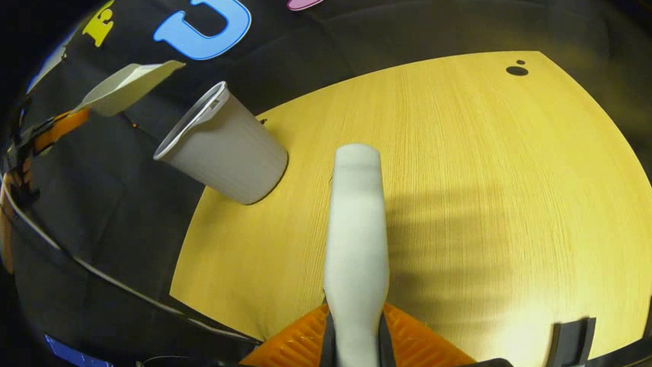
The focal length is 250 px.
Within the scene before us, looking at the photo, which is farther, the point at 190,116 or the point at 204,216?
the point at 204,216

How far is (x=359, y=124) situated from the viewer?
517mm

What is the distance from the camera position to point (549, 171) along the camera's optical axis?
0.24m

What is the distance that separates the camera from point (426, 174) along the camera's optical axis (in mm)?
354

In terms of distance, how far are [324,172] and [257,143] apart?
15.0 centimetres

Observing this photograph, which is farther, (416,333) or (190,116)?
(190,116)

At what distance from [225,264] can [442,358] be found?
1.665ft

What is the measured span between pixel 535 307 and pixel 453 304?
0.11m

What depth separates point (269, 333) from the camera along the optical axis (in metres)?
0.32

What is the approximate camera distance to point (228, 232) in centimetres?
53.4

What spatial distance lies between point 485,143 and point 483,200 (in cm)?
12.0

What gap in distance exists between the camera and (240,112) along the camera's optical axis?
431 mm

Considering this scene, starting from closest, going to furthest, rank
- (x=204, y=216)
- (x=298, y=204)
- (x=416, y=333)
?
1. (x=416, y=333)
2. (x=298, y=204)
3. (x=204, y=216)

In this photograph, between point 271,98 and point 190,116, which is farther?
point 271,98

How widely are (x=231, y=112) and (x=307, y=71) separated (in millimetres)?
412

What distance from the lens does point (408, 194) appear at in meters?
0.35

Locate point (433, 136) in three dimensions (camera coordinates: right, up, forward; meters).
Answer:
(0.186, 0.100, 0.393)

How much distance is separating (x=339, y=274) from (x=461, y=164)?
0.31m

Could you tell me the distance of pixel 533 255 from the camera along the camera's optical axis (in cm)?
19.8

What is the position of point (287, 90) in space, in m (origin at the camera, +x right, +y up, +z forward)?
(-0.141, 0.375, 0.798)

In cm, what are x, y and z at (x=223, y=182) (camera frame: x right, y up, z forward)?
(-20.3, 0.7, 44.9)

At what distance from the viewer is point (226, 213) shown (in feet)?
1.92

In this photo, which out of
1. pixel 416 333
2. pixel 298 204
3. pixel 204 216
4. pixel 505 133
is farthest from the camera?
pixel 204 216
